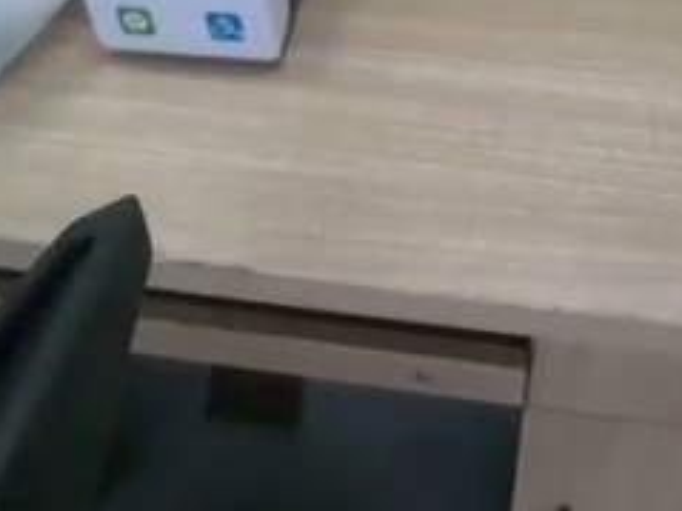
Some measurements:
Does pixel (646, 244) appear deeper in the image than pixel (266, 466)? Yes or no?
no
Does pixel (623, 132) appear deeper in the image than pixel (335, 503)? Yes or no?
no
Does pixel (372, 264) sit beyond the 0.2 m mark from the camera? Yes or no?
yes
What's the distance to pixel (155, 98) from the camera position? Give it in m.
Pixel (155, 98) lies at roughly 0.47 m from the camera.
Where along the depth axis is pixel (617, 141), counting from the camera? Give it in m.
Pixel (617, 141) appears at a camera distance of 0.43 m.
